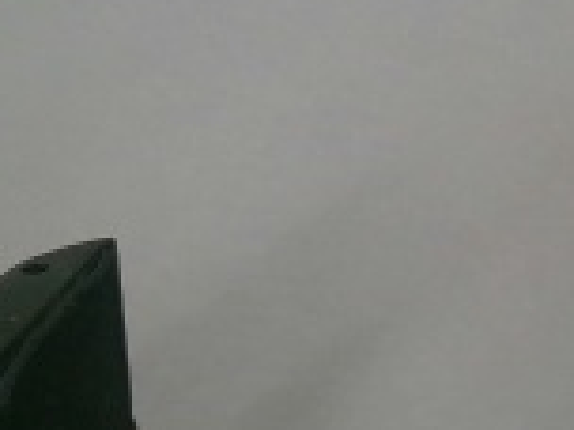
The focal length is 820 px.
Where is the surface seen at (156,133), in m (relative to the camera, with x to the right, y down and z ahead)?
(-0.028, -0.018, 0.187)

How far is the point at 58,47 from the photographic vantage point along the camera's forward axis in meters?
0.194

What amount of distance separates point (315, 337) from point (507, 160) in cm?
6.8

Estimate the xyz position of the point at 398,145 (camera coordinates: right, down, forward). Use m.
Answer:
(0.027, -0.016, 0.195)

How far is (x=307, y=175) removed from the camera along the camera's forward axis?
18.8 centimetres

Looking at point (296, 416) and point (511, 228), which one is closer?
point (296, 416)

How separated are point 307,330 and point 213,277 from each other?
0.023 m

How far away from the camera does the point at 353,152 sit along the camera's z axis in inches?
7.57

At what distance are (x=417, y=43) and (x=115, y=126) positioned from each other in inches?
3.08

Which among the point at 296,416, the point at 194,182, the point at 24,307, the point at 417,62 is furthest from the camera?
the point at 417,62

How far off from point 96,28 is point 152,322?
2.88 inches

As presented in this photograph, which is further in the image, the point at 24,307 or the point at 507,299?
the point at 507,299

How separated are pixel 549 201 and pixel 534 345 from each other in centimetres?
3.8

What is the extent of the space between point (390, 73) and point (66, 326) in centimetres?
13.8

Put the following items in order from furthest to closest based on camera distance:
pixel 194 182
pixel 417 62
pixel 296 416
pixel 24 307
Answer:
pixel 417 62, pixel 194 182, pixel 296 416, pixel 24 307

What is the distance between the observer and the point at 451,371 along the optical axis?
172 mm

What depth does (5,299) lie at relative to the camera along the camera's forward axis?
0.085 metres

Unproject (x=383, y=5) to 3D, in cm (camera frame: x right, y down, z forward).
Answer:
(2.5, -5.4, 21.4)

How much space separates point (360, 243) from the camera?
182 mm

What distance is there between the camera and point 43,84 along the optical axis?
18.9 cm

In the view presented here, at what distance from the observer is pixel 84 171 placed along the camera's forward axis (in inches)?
7.12

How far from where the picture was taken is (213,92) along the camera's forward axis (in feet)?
0.638

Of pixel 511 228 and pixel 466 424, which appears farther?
pixel 511 228
